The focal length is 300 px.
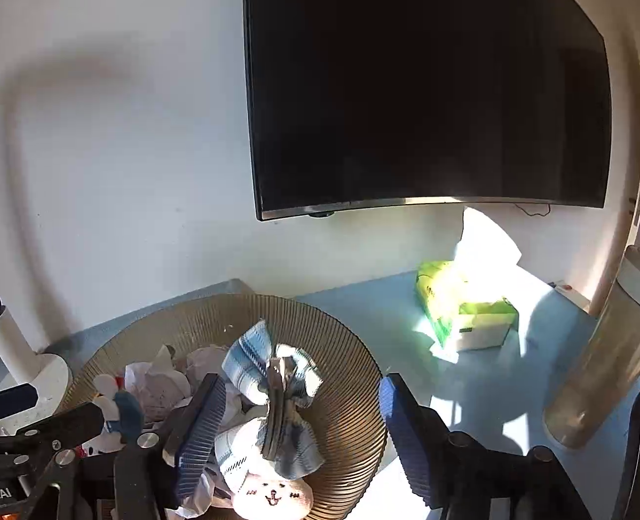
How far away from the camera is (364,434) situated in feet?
0.589

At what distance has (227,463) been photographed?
4.94 inches

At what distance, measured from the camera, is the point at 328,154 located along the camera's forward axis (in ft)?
0.887

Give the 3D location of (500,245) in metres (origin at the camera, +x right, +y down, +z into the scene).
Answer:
(0.209, -0.023, 0.307)

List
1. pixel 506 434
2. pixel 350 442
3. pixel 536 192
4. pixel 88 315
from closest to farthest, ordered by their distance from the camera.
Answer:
pixel 350 442
pixel 506 434
pixel 88 315
pixel 536 192

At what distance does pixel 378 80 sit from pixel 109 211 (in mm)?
325

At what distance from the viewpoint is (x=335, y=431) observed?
0.198 metres

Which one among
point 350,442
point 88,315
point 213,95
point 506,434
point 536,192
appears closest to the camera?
point 350,442

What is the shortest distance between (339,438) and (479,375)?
205 millimetres

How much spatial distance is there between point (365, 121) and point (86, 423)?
314 mm

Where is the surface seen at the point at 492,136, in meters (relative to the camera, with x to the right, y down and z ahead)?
(0.229, -0.170, 0.333)

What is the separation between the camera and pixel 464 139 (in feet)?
1.044

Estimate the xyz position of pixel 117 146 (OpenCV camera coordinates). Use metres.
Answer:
(-0.221, -0.137, 0.270)

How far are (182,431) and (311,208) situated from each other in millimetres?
238

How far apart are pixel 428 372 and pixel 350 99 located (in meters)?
0.294

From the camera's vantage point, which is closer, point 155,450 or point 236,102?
point 155,450

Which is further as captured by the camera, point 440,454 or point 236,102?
point 236,102

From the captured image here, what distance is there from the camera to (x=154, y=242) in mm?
334

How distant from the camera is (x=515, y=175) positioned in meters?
0.376

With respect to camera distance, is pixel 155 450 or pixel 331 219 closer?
pixel 155 450

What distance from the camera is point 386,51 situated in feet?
0.799

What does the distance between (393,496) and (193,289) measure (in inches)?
13.31

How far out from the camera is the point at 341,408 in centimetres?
21.6
